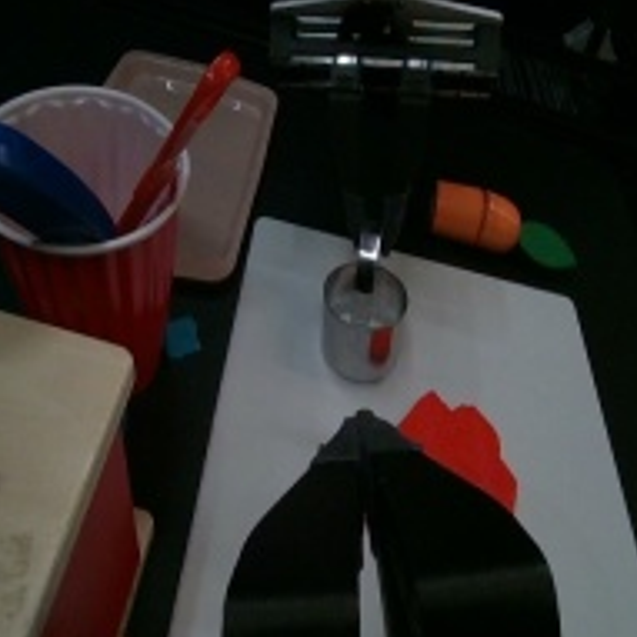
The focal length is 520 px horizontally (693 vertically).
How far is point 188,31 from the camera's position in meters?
0.56

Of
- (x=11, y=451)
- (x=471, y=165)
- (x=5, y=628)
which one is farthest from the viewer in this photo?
(x=471, y=165)

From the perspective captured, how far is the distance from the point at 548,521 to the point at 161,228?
261 mm

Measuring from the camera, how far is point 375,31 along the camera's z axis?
28.7 cm

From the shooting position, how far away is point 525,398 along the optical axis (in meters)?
0.37

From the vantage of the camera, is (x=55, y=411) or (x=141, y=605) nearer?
(x=55, y=411)

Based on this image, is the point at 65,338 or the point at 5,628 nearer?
the point at 5,628

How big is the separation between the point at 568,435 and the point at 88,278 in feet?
1.03

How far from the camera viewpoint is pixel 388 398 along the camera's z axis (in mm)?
345

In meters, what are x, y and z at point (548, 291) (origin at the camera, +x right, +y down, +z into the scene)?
(0.199, -0.017, 0.440)

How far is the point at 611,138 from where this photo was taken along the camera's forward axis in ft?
1.93

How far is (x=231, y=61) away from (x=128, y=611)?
0.626 ft

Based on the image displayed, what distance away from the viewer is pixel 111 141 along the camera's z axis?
29.8cm

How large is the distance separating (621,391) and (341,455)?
36.1cm

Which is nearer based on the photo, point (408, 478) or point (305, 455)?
point (408, 478)

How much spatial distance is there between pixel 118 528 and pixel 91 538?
0.098 feet

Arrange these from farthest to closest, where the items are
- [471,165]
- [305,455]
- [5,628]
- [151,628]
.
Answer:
[471,165] > [305,455] > [151,628] > [5,628]

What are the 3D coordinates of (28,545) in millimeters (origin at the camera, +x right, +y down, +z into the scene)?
(-86, 50, 155)

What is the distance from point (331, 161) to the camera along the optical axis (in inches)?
18.95

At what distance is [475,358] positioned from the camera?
1.245 ft

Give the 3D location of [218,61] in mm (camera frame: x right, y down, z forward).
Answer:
(-35, -67, 188)

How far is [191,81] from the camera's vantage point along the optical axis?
1.665 feet

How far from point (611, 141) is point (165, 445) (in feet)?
1.81
